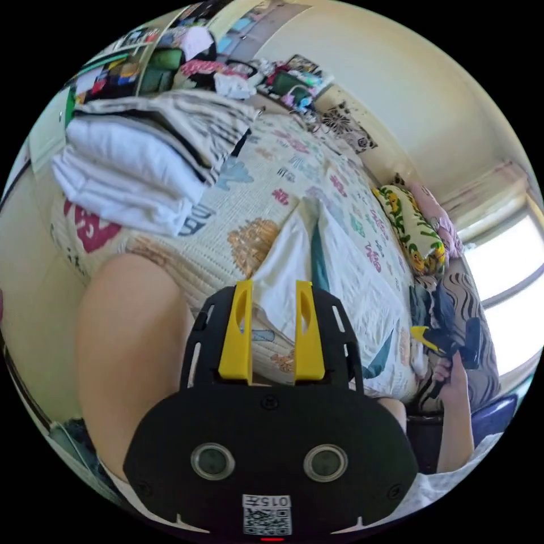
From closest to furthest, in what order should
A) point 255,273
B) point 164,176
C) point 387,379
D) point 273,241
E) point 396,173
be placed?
point 164,176 < point 255,273 < point 273,241 < point 387,379 < point 396,173

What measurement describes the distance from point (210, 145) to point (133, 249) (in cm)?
20.3

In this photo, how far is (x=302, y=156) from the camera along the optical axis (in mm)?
608

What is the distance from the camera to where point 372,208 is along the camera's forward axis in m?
0.932

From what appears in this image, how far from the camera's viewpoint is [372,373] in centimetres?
37.1

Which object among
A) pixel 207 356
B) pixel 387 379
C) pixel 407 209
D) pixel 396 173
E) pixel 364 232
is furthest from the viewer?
pixel 396 173

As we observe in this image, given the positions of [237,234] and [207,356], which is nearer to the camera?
[207,356]

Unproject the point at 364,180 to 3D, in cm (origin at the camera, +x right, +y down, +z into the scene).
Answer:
(90.2, -96.2, 126.0)

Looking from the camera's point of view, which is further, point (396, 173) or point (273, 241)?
point (396, 173)

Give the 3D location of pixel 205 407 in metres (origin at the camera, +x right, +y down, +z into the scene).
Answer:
(-0.024, 0.046, 0.042)

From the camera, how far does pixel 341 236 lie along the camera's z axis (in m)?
0.454

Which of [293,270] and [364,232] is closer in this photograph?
[293,270]

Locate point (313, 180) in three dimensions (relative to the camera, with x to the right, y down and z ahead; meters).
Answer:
(0.156, -0.382, 0.550)

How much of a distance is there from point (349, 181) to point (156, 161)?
3.650 ft

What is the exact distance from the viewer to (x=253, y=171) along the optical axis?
0.378 meters

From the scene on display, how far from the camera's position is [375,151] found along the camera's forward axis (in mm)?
1380

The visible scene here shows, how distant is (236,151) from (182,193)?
13.05 inches

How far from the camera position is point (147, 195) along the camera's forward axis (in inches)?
6.09

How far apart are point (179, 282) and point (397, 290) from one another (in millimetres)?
912

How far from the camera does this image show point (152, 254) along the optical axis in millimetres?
180

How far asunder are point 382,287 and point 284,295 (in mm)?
496

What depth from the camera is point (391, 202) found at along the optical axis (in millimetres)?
1214

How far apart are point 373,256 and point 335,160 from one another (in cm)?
89.7
